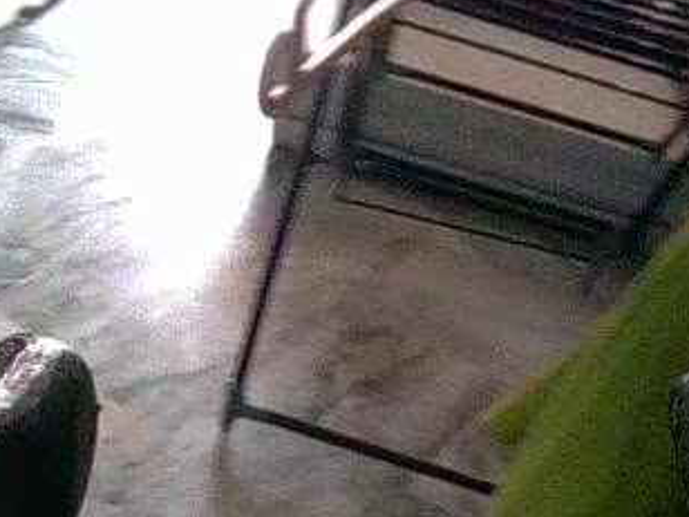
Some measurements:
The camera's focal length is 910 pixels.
Operator: Give the depth of the point at (x=112, y=354) relative to the camera. [cm] Just the number.
Robot: 112.4
Operator: Checking: how far is the point at (x=95, y=410) from my camera right now? [cm] Just the number.
Robot: 10.1
Operator: Out of the point at (x=457, y=486) and the point at (x=14, y=238), which one is the farther away?
Robot: point at (x=14, y=238)
Operator: Tell me the distance from the viewpoint to the point at (x=267, y=473). [cm] Just the number.
Robot: 101.9
Operator: i need the depth for the point at (x=135, y=406)
[cm] Just the number.
Robot: 105.7
Operator: In this picture, how far from the camera is the point at (x=520, y=502)? [cm] Just the number.
Robot: 49.1
Operator: The point at (x=14, y=238) from the point at (x=457, y=486), distance? [cm] Just the number.
Robot: 71.2
